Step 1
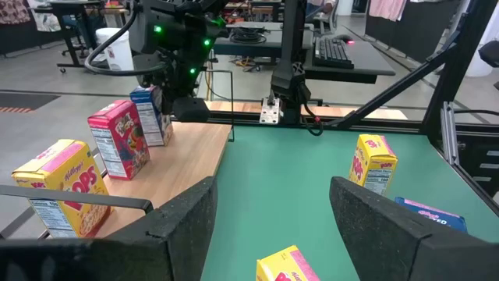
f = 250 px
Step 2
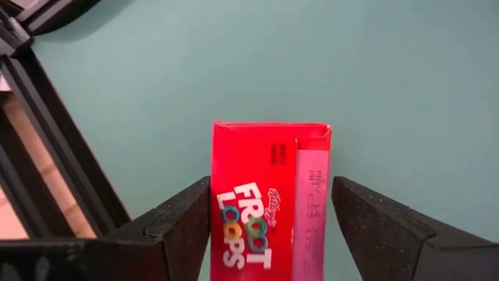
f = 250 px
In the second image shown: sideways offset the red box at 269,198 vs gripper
0.004 meters left.
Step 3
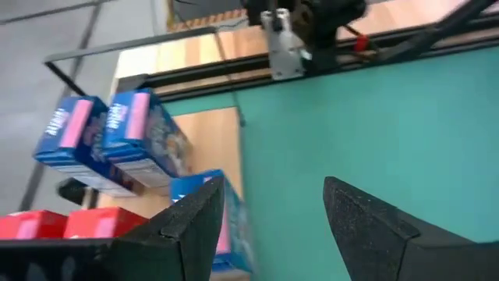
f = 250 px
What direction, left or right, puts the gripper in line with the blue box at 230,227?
Left.
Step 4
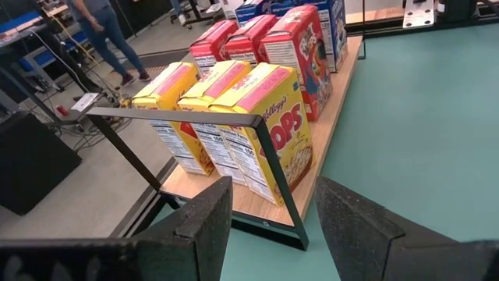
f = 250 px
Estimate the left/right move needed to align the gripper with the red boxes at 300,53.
0.043 meters right.
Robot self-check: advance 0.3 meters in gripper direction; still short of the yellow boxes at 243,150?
No.
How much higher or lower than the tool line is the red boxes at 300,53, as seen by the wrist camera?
0.052 meters up.
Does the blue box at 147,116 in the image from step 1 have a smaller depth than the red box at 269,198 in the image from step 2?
No.
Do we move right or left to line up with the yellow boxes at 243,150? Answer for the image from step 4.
Left.
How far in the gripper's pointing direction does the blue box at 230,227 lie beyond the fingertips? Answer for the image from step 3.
Approximately 0.055 meters.
